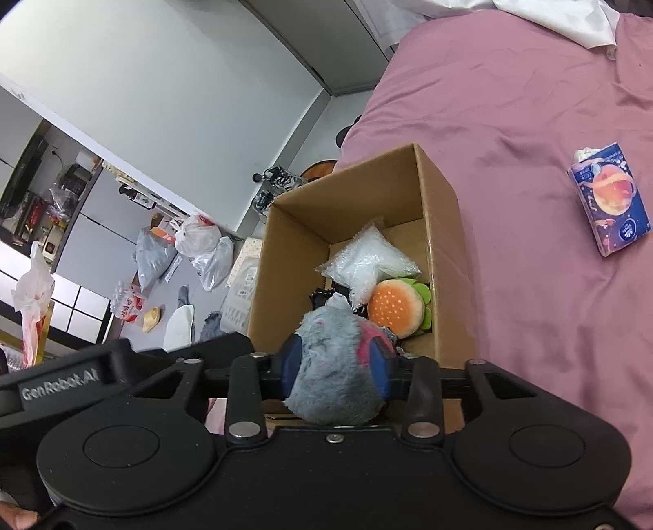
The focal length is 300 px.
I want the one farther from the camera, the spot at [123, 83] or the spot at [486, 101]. spot at [123, 83]
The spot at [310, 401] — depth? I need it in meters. 0.160
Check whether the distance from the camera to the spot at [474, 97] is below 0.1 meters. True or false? False
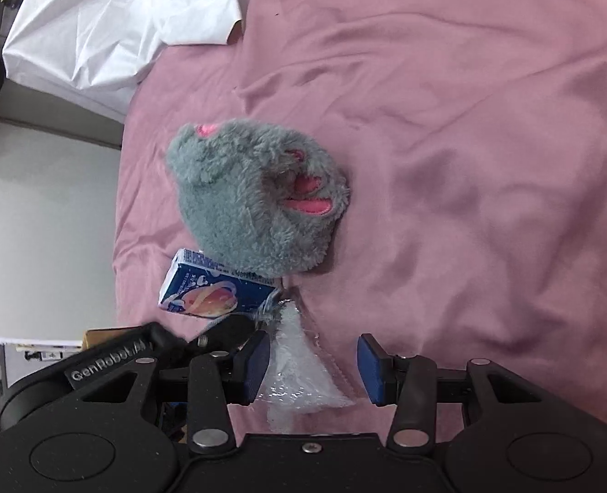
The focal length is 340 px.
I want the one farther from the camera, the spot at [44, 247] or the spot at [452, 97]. spot at [44, 247]
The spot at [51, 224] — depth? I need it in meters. 1.099
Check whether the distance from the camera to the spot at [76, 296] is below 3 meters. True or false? True
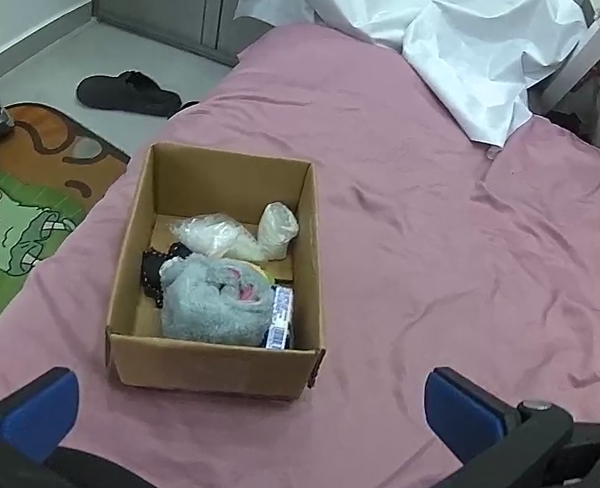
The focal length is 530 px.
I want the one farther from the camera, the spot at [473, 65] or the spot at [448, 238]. spot at [473, 65]
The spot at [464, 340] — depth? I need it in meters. 0.473
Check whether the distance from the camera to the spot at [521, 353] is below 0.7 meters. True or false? True
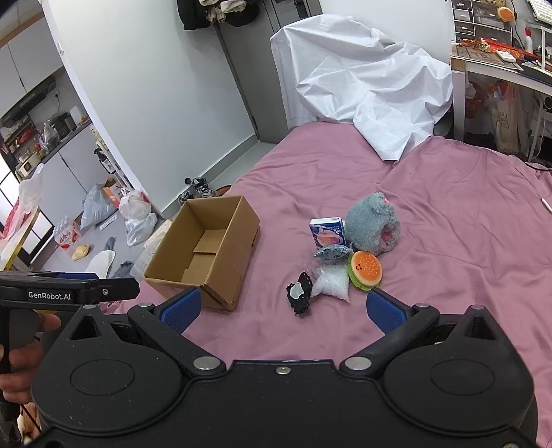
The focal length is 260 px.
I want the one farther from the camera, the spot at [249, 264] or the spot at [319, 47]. spot at [319, 47]
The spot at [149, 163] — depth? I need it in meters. 1.257
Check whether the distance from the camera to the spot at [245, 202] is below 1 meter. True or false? True
